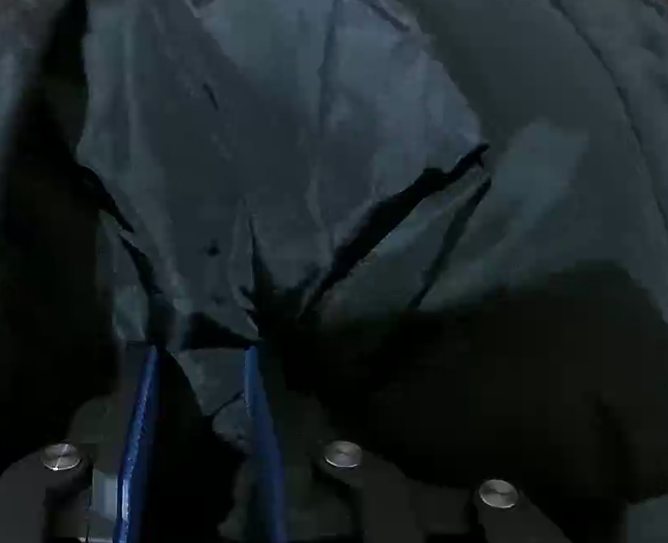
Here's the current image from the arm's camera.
> Looking at this photo, is point (187, 292) or point (348, 468) farther from where the picture was taken?
a: point (348, 468)
b: point (187, 292)
b: point (187, 292)
> What depth would a depth sensor at the camera report for point (497, 504)?
a: 72 mm
b: 505 mm
c: 137 mm
d: 263 mm
a: 72 mm
> Please compute the straight-line distance between point (511, 203) and point (548, 358).
a: 107 mm
b: 37 mm
c: 63 mm
b: 37 mm
